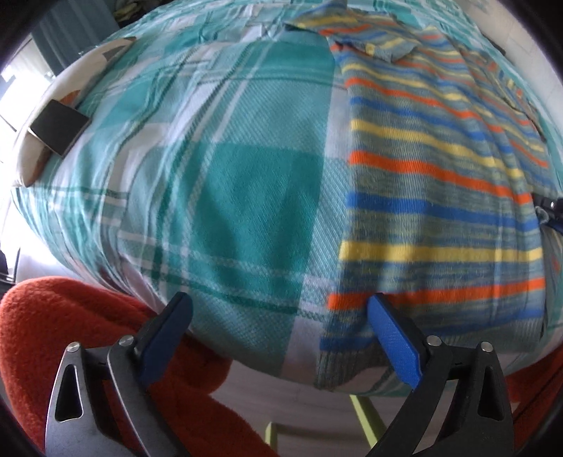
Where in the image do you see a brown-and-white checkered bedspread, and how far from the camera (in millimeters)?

not in this picture

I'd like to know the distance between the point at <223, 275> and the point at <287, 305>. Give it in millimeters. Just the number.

38

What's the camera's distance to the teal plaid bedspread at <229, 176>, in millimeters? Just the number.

123

